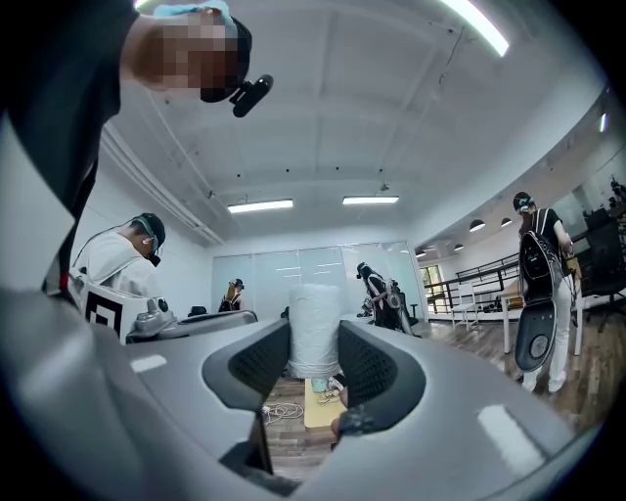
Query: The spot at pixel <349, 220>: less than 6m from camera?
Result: yes
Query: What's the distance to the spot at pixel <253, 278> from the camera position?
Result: Somewhere near 3.09m.
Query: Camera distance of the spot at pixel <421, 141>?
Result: Estimated at 2.14m.
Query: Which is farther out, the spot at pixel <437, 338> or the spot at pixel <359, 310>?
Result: The spot at pixel <359, 310> lies farther out.
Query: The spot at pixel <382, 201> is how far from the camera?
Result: Approximately 2.59m.
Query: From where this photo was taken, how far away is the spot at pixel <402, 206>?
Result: Maybe 3.89m.
